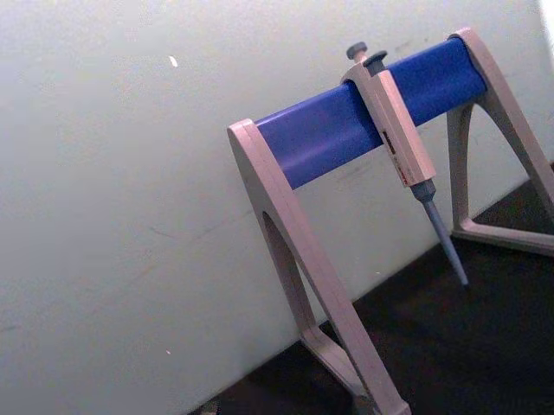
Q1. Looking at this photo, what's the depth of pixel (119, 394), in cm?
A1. 41 centimeters

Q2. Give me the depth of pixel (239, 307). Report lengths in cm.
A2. 46 centimeters

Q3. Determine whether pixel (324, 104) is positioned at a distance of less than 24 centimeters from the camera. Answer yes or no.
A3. no

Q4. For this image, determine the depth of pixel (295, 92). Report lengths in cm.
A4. 47 centimeters

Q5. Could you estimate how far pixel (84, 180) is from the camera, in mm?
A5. 377 millimeters

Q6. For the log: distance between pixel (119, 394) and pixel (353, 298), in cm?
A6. 34 centimeters

